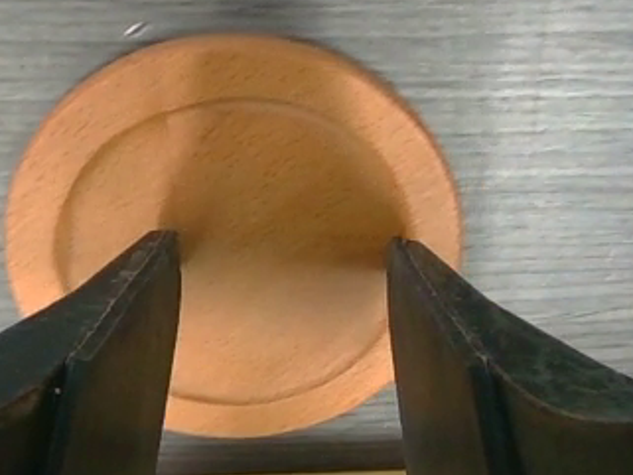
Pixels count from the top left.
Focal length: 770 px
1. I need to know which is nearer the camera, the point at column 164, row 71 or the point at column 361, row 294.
the point at column 164, row 71
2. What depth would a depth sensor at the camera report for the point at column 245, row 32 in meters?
approx. 0.137 metres
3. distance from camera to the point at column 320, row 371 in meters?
approx. 0.169 metres
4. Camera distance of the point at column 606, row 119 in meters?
approx. 0.152 metres
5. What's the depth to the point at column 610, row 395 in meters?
approx. 0.075 metres
